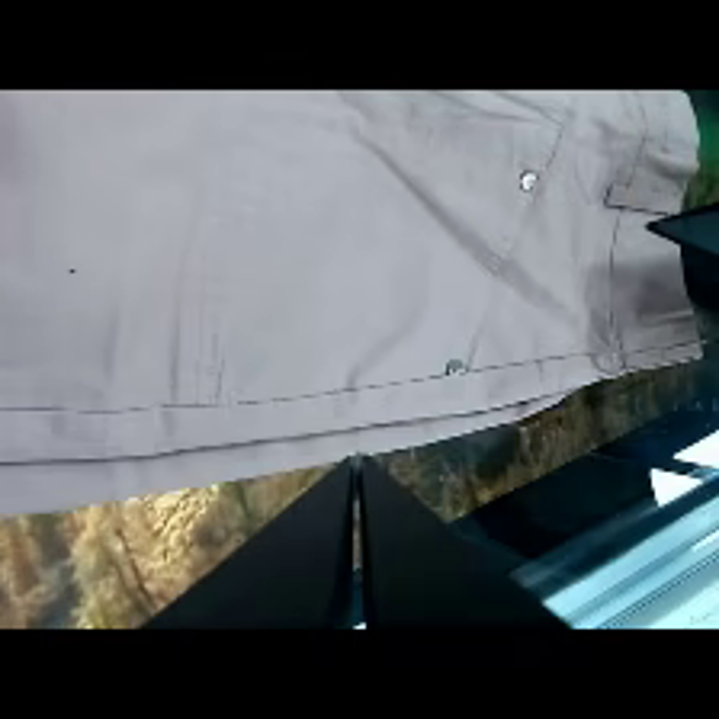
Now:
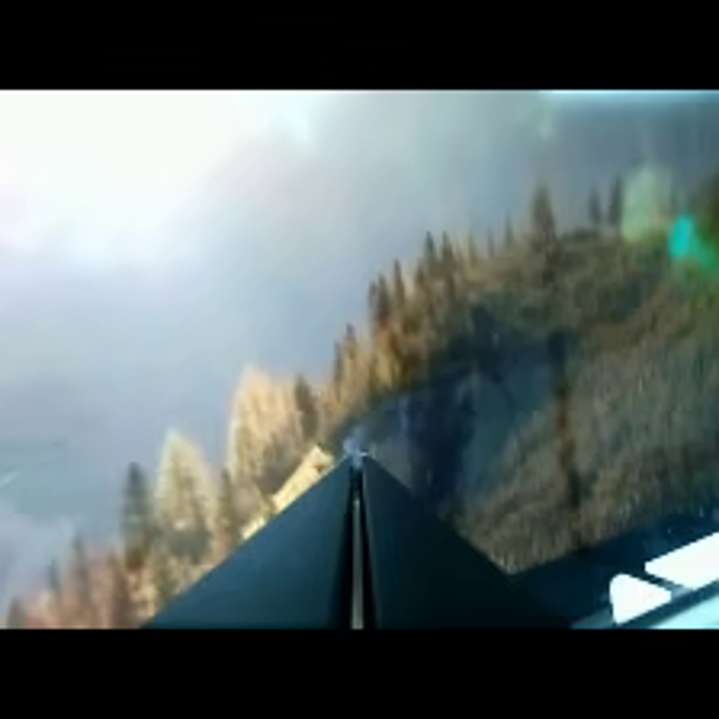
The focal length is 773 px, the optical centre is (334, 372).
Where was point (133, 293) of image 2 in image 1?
out of view
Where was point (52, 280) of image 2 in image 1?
out of view
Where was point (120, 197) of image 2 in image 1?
out of view
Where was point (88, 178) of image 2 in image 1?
out of view
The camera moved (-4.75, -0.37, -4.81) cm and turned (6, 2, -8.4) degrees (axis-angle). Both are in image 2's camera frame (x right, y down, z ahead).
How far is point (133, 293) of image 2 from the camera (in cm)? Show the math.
In image 1: out of view, so can't triangulate
Depth ≈ 32.9 cm
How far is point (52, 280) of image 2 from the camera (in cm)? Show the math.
In image 1: out of view, so can't triangulate
Depth ≈ 31.5 cm
